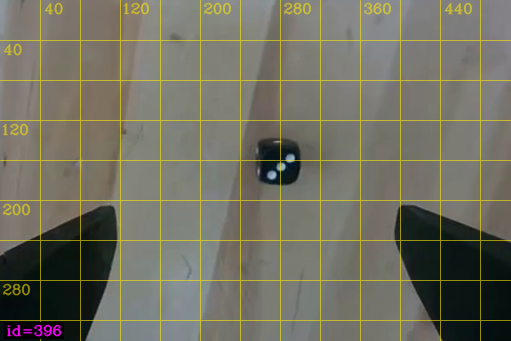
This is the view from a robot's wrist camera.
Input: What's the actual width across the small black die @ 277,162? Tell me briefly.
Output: Around 1.5 cm, I'd say.
